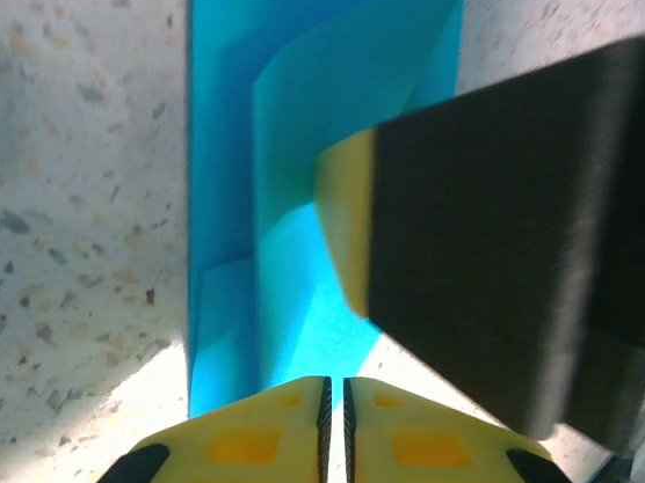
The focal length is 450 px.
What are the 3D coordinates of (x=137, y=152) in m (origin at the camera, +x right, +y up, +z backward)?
(-0.037, 0.018, -0.090)

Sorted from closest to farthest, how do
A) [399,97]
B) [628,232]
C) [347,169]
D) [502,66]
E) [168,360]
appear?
[628,232] → [347,169] → [168,360] → [399,97] → [502,66]

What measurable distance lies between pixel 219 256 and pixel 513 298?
2.63 inches

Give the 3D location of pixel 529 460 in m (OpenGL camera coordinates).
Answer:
(0.028, -0.029, -0.060)

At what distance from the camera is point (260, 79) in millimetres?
101

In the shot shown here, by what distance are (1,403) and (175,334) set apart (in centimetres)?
3.3

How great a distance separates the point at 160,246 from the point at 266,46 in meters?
0.051

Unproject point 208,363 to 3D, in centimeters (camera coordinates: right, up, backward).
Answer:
(-2.8, -3.0, -11.1)

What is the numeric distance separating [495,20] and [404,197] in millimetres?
121

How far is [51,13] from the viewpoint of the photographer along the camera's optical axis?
0.250ft

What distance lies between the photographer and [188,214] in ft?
0.327

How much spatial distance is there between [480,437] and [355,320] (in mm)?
76

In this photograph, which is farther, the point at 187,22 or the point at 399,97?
the point at 399,97

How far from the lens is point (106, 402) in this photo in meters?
0.097

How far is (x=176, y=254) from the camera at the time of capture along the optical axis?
100mm

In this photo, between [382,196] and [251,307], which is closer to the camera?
[382,196]

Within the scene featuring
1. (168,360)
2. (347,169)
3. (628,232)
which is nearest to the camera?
(628,232)

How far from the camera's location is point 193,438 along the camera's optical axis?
0.218 feet

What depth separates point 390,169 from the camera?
73mm

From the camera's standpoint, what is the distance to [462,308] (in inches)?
2.74

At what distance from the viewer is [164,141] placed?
0.305 feet

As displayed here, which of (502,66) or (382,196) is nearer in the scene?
(382,196)

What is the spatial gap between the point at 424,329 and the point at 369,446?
0.069ft
